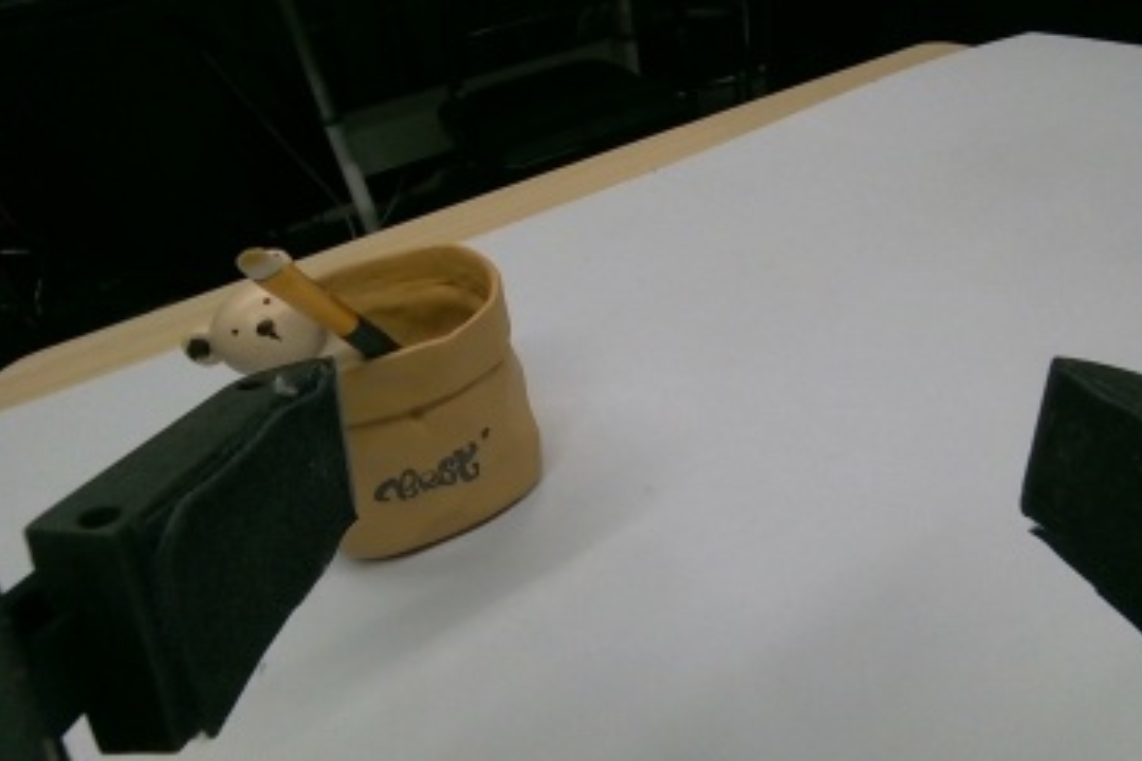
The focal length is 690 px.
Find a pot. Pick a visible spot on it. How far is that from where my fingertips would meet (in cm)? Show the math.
Where the fingertips would meet: pixel (702, 393), depth ≈ 11.2 cm
Pot: pixel (436, 407), depth ≈ 20.1 cm
Ahead = object depth − fingertip depth = 20.1 − 11.2 = 8.9 cm
Right of the fingertips ≈ -7.0 cm
Down from the fingertips ≈ 0.6 cm
Distance = √(ahead² + right² + down²) = √(8.9² + (-7.0)² + 0.6²) = 11.3 cm
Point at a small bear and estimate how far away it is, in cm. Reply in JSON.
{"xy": [261, 331], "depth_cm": 16.9}
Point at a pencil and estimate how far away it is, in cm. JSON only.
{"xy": [309, 299], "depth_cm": 15.2}
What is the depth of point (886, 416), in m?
0.257
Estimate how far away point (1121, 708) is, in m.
0.169
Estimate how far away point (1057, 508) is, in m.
0.086
